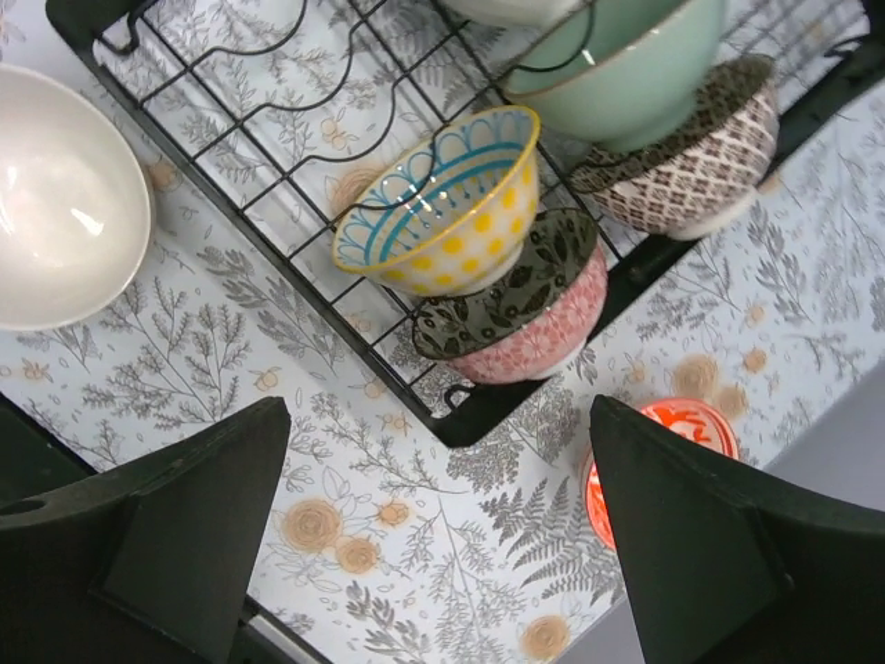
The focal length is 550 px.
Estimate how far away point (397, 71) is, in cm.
32.4
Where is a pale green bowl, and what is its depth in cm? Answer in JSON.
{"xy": [625, 93], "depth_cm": 24.9}
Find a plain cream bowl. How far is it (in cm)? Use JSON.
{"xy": [75, 194], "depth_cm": 29.5}
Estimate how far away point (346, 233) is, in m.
0.30
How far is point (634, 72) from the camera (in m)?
0.24
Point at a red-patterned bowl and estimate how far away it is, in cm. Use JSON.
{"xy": [689, 418], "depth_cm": 37.8}
